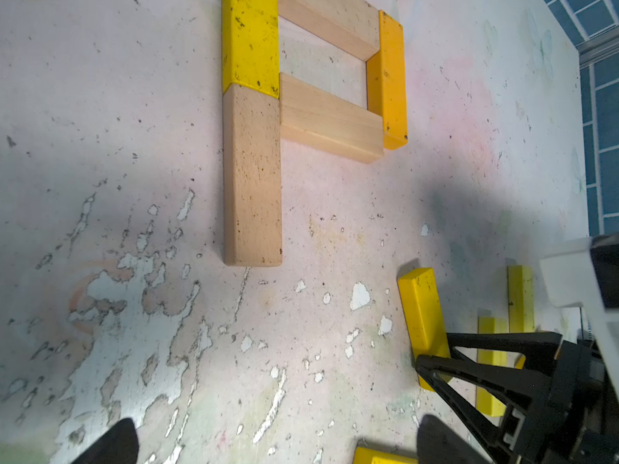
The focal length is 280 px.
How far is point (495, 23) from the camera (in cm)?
35.9
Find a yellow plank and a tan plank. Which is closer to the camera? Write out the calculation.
Yellow plank: at (417, 284), depth: about 22.0 cm
Tan plank: at (253, 237), depth: about 14.8 cm
Compare the depths: 14.8 < 22.0
Answer: tan plank
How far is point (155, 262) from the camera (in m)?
0.135
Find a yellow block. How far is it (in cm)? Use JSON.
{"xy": [386, 65], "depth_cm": 21.5}
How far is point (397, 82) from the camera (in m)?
0.221
